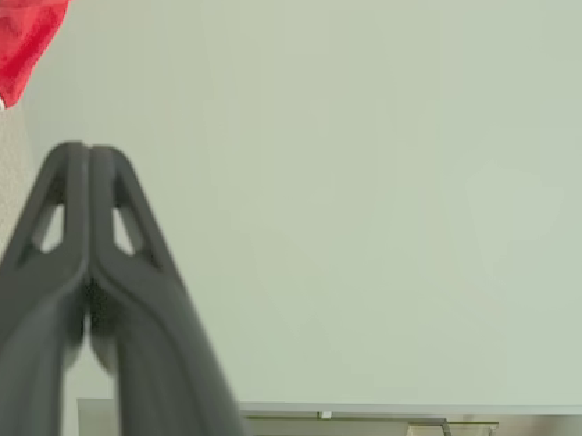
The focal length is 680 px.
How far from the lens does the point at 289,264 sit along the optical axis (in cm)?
110.1

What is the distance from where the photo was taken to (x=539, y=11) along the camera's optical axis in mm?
892

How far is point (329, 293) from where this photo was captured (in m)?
1.149

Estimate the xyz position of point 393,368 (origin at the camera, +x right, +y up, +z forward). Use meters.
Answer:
(0.159, -0.248, 1.281)

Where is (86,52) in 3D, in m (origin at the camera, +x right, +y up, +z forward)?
(-0.248, 0.209, 0.817)

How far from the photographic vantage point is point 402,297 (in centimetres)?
117.4

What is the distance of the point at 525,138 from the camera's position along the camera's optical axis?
3.309 ft

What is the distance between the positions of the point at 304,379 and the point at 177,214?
434mm

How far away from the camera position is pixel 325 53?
877 mm

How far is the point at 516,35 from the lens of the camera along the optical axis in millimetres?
908

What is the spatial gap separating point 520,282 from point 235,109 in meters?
0.533

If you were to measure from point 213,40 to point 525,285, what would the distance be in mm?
632

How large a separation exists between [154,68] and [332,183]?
30.7cm

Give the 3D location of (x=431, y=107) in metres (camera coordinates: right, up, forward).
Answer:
(0.173, 0.145, 0.955)

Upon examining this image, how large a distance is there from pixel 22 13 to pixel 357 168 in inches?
29.50

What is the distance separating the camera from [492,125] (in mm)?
987

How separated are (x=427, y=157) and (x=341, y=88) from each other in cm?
16.7

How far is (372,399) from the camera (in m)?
1.325
